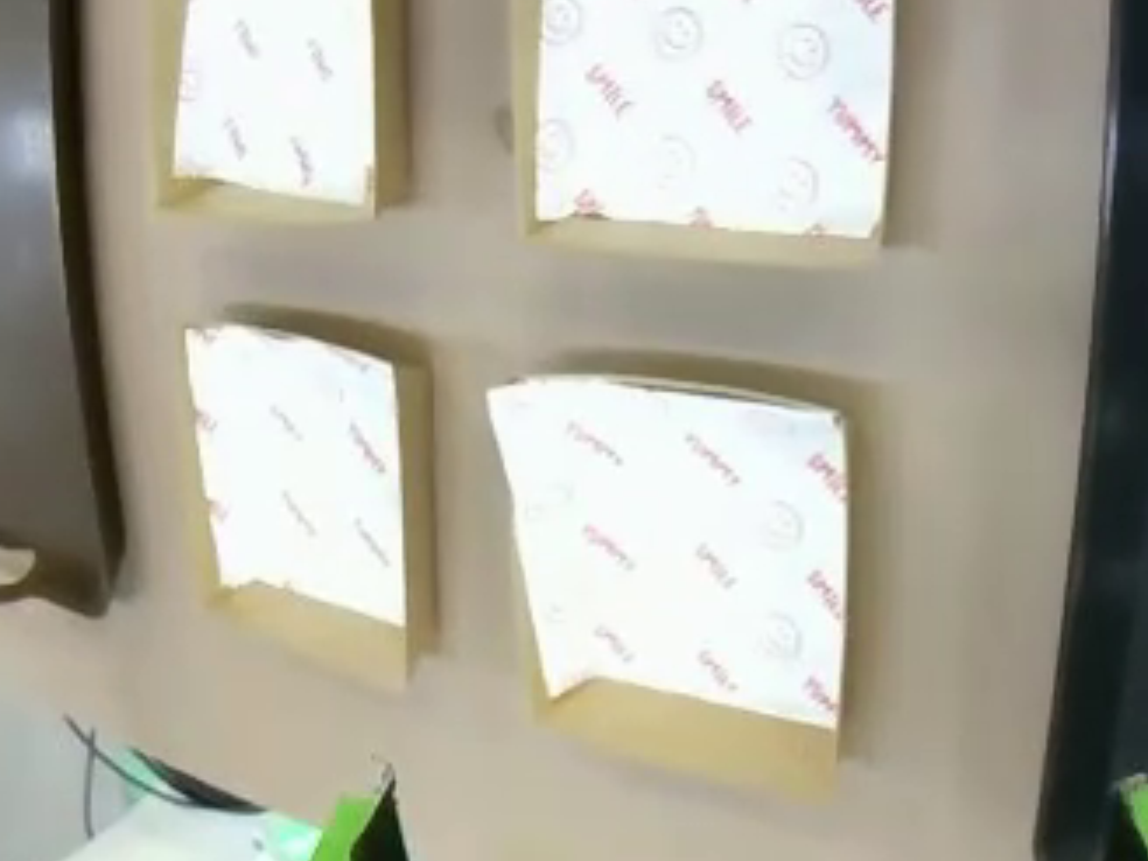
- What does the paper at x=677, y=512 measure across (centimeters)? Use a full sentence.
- The estimated width of the paper at x=677, y=512 is 12.2 cm.
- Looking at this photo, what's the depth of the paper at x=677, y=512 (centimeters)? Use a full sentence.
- Looking through the camera, the paper at x=677, y=512 is about 46.2 cm away.
